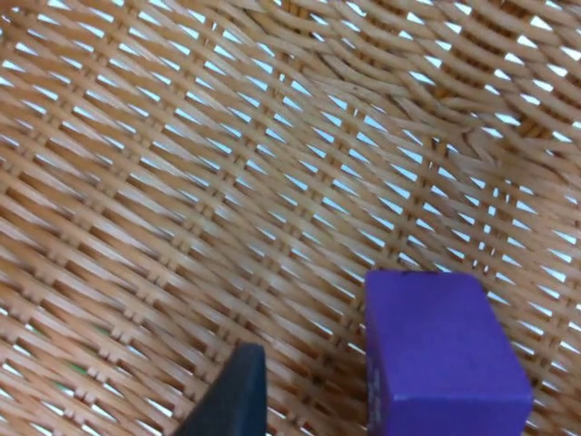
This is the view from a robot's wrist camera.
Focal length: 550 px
Seen from the camera, point (248, 398) lies at a depth of 3.6in.
The camera sees point (260, 371) at a depth of 4.1in.
Point (236, 391) has a depth from the camera of 3.7in.
Seen from the camera, point (201, 412) lies at a depth of 3.4in.
The distance separating point (248, 398) and point (201, 412) is roughly 0.3in.
